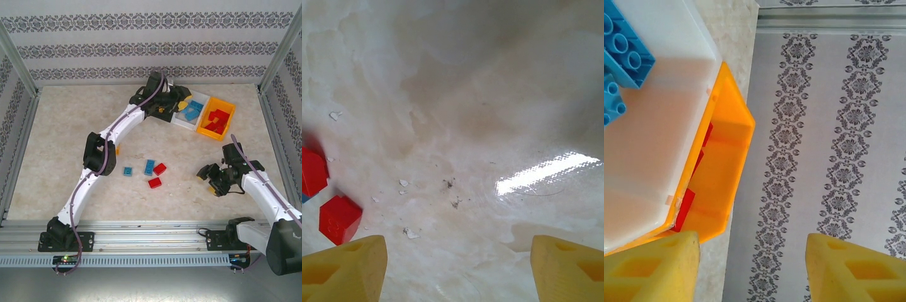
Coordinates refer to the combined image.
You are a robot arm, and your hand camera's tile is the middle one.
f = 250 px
Say the depth of the table at (508,113). [millimeters] No need to be exact. Answer in a sentence.
Measured from the camera, the table at (508,113) is 119 mm away.
Now determine: the surface at (463,24) or the surface at (542,220), which is farther from the camera? Answer in a sentence.
Seen from the camera, of the surface at (463,24) and the surface at (542,220) the further one is the surface at (542,220).
Depth to the surface at (495,89), please. [millimeters] No need to be exact. Answer in a sentence.
The distance between the camera and the surface at (495,89) comes out to 117 mm.
In terms of depth, which comes first from the camera: the surface at (362,249) or the surface at (432,209)? Answer in a sentence.
Of the two, the surface at (362,249) and the surface at (432,209), the one nearest the camera is the surface at (362,249).
I want to know how far the table at (508,113) is from the surface at (362,249). [millimeters] No need to be exact. Answer in a sentence.
The surface at (362,249) lies at a distance from the table at (508,113) of about 85 mm.
Tell me how far into the scene the surface at (588,159) sits, measured from the camera. [millimeters] No need to be exact. Answer in a sentence.
The surface at (588,159) appears at a camera distance of 111 mm.
Tell me the distance between the camera and the surface at (408,12). [millimeters] No need to be exact. Answer in a sentence.
The surface at (408,12) sits 120 mm from the camera.
